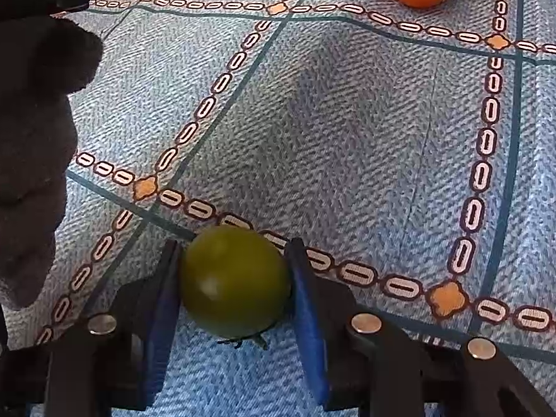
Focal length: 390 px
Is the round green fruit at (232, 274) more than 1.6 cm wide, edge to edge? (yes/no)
Yes.
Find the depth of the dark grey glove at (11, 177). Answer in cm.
8.2 cm.
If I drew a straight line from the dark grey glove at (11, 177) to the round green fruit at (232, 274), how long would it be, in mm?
62 mm.
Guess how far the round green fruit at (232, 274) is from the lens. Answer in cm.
10.0 cm.
